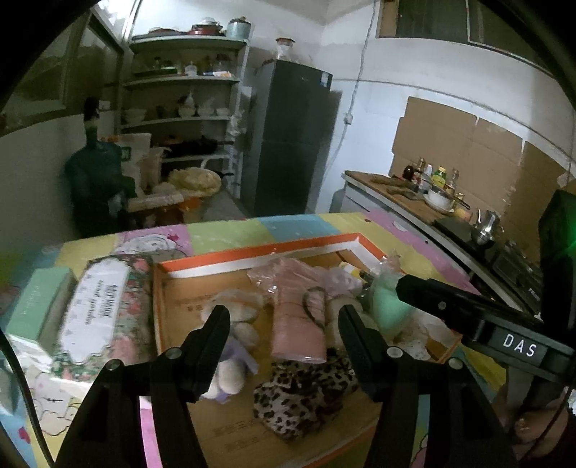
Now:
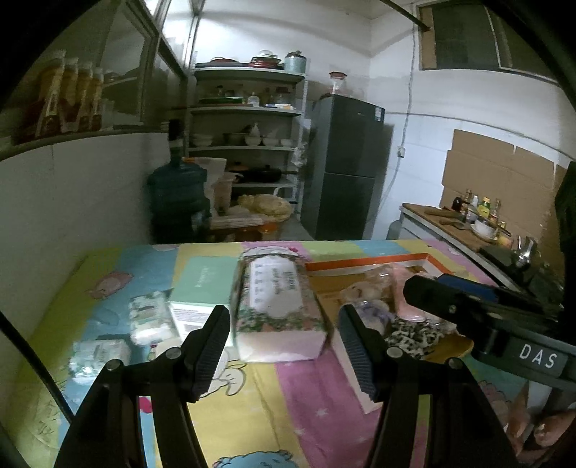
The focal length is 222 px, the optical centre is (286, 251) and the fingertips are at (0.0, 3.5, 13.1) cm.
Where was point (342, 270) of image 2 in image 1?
[224, 266]
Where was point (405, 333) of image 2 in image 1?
[286, 386]
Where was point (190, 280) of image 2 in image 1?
[22, 304]
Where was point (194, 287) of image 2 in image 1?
[21, 314]
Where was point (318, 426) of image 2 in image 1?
out of view
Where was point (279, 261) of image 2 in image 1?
[112, 267]
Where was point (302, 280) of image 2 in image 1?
[126, 299]
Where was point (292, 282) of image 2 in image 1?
[111, 304]
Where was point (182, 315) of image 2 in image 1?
[17, 347]
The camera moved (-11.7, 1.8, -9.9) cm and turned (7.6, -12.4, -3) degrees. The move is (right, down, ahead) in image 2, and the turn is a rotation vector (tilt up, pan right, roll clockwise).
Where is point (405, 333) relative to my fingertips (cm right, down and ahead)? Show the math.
Match in image 1: (286, 386)
Lens distortion: large, but it mostly cancels out here
Corrected for the turn = (286, 386) rotated by (-7.6, 12.4, 3) degrees = (328, 435)
Shift in y = 435 − 333 = 102 px
Pixels from centre = 435 − 251 = 184 px
Depth = (focal length × move down − pixels from centre × move ahead) ÷ shift = (222 × 1.8 − 184 × (-9.9)) ÷ 102 = (399.6 − (-1821.6)) ÷ 102 = 2221.2 ÷ 102 = 21.8 cm
Right of the camera ≈ 14.0 cm
Down from the camera ≈ 9.7 cm
Offset = (right, down, depth) − fingertips = (14.0, 9.7, 21.8) − (0.0, 3.5, 13.1) = (14.0, 6.2, 8.7) cm
If I closed now, would that point be between the fingertips? no
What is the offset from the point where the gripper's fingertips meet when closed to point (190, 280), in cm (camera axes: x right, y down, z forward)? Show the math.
Match in image 1: (22, 304)
Lens distortion: too large to triangulate
Depth ≈ 22.1 cm
Right of the camera ≈ -10.2 cm
Down from the camera ≈ 3.2 cm
Offset = (right, down, depth) − fingertips = (-10.2, 3.2, 22.1) − (0.0, 3.5, 13.1) = (-10.2, -0.3, 9.0) cm
If I closed now, would that point be between the fingertips? no
